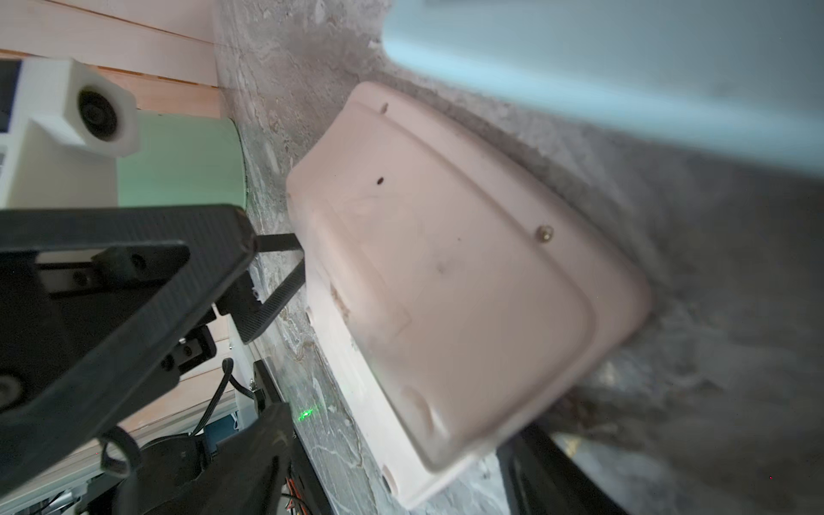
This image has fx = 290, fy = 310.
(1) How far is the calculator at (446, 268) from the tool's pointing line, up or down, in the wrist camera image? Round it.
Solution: Approximately 5 cm up.
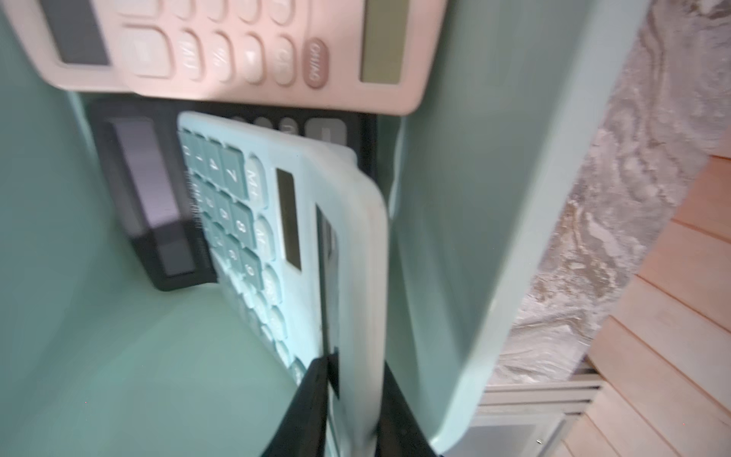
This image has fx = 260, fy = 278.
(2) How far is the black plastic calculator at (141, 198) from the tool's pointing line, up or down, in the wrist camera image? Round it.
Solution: Approximately 3 cm up.
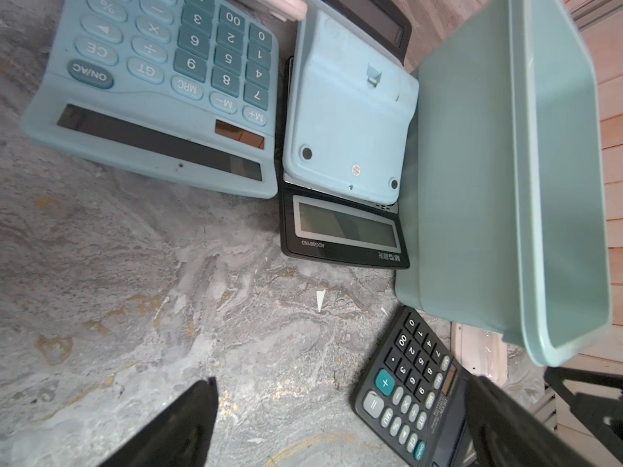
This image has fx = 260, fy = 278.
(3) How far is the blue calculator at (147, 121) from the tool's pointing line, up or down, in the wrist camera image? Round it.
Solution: Approximately 8 cm up.
